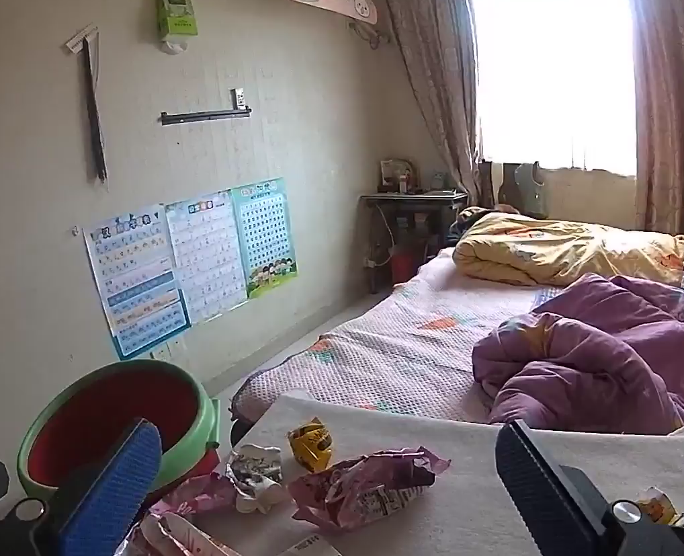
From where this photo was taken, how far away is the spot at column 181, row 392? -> 0.44 m.
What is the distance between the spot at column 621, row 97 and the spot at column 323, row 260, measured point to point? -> 2.21 m.
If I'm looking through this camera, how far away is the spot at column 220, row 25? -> 1.69 m.
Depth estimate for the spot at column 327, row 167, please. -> 2.49 m.
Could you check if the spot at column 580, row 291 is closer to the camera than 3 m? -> Yes.
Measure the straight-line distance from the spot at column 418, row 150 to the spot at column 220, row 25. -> 1.69 m.
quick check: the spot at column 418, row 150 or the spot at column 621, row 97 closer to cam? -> The spot at column 621, row 97.
